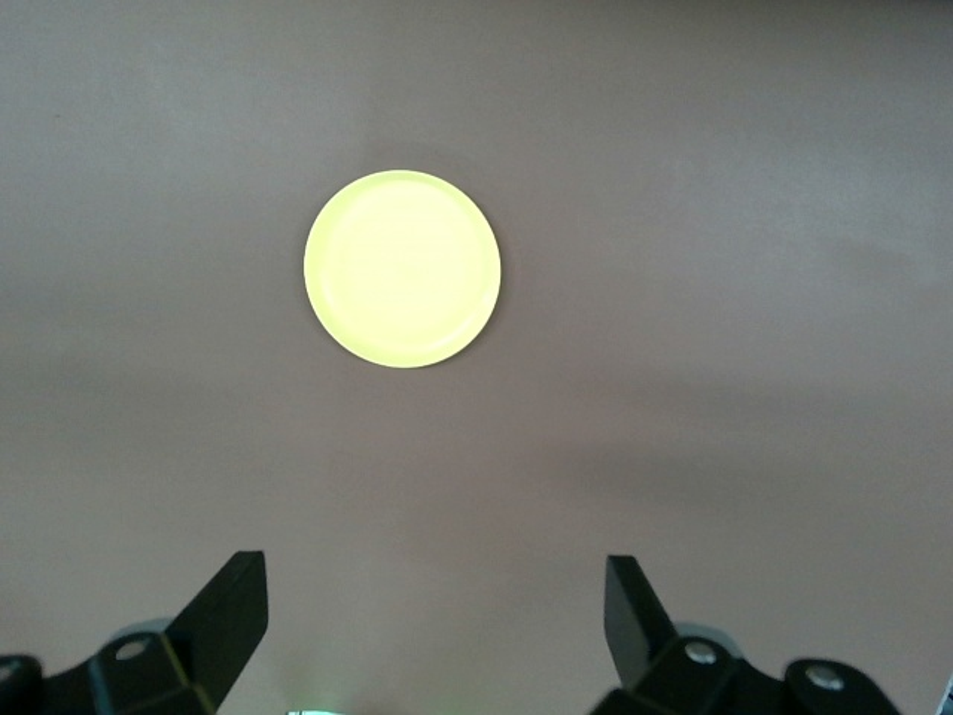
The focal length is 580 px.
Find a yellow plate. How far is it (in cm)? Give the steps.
Location: (402, 253)
Edge pixels: (402, 170), (402, 367)
Apparent span = 367 − 170 = 197 px
True span ≈ 18.7 cm
Distance from the camera = focal length × true span ÷ apparent span = 580 × 18.7 ÷ 197 = 55.1 cm
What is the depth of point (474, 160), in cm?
53.9
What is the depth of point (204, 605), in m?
0.121
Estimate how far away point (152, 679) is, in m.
0.098
